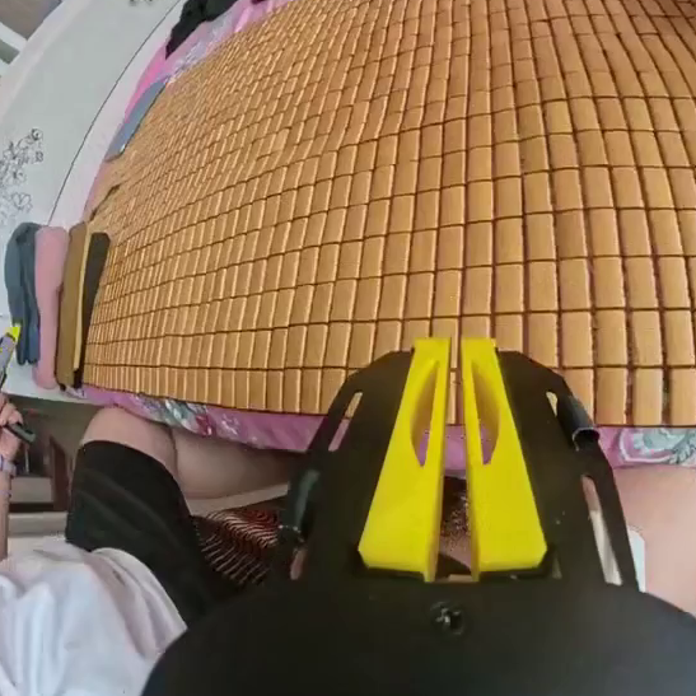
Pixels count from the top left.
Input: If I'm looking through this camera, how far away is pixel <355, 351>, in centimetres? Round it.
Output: 32 cm, roughly.
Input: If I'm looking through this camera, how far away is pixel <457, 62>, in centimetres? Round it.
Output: 32 cm, roughly.
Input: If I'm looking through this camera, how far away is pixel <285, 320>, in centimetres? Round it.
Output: 38 cm, roughly.
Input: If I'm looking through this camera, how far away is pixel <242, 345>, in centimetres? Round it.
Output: 41 cm, roughly.
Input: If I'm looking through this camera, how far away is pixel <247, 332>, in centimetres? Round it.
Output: 41 cm, roughly.
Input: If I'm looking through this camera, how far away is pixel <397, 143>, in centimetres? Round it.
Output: 34 cm, roughly.
